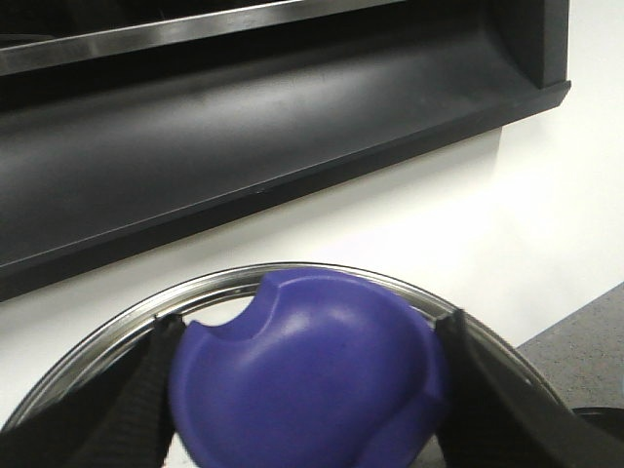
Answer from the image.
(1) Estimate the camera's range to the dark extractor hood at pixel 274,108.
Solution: 358 mm
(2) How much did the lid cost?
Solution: Can't tell from the photo.
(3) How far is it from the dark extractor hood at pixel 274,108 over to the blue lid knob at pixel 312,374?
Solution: 286 mm
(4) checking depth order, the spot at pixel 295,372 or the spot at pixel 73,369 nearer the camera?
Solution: the spot at pixel 295,372
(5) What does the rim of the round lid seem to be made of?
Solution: The rim looks like shiny metal.
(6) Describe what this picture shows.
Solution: A close view of a blue-purple knob on a metal-rimmed lid between dark gripper fingers, with a white wall and a dark hood-like or shelf-like structure behind it.
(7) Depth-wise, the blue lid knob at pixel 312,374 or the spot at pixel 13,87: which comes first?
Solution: the blue lid knob at pixel 312,374
